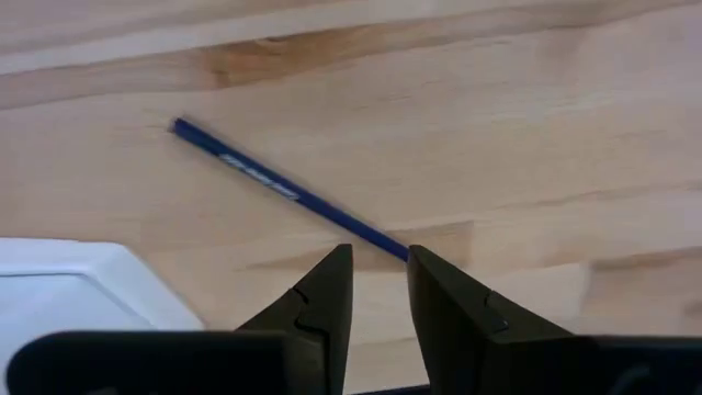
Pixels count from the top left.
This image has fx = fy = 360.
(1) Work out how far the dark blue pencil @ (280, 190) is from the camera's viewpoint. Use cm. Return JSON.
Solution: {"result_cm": 16.0}
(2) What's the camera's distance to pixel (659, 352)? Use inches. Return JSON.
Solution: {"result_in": 1.4}
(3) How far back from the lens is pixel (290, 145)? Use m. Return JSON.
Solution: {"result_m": 0.151}
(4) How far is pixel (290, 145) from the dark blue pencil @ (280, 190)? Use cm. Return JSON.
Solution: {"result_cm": 2.2}
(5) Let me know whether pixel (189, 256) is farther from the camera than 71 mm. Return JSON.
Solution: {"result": true}
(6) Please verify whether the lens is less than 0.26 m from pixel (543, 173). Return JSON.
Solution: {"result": true}
